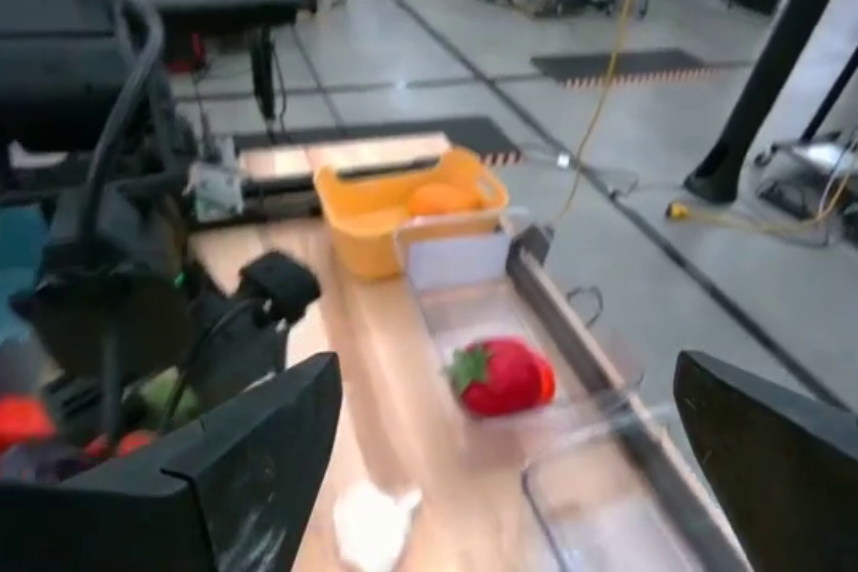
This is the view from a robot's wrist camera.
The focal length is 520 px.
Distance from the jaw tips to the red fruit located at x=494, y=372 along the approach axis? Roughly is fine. 0.23 m or so.
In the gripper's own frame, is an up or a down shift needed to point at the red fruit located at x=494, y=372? Go down.
